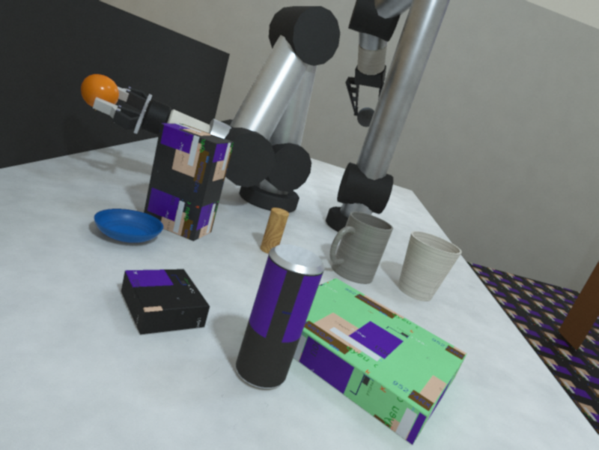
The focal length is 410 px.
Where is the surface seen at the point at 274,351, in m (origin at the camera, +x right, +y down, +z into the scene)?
(-0.023, 0.116, 0.381)

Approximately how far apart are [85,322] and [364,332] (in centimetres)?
29.7

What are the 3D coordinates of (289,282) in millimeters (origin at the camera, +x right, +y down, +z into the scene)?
(-9, 50, 359)

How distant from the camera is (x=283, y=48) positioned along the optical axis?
32.49 inches

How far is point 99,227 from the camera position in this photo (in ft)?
1.863

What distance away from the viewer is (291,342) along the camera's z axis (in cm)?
38.4

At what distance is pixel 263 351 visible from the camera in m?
0.382

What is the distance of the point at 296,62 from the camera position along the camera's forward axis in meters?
0.829

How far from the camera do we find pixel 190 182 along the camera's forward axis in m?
0.640

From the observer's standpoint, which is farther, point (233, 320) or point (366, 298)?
point (366, 298)

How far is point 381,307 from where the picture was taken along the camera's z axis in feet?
1.830

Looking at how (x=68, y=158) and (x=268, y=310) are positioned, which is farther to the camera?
(x=68, y=158)

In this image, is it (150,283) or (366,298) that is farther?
(366,298)

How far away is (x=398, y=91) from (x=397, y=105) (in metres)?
0.028

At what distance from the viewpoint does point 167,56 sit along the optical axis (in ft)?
3.893

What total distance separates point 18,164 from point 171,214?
1.057ft

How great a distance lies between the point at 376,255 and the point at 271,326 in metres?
0.357

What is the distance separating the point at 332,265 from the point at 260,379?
1.186 ft

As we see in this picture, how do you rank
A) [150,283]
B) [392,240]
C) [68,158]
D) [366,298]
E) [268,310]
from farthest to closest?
[392,240] > [68,158] > [366,298] > [150,283] > [268,310]

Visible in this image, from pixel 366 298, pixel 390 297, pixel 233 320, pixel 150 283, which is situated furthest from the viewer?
pixel 390 297

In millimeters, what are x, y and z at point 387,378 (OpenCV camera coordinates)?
(87, 152, 411)

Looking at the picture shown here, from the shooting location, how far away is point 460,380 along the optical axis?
51.8cm

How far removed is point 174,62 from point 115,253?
2.876 feet
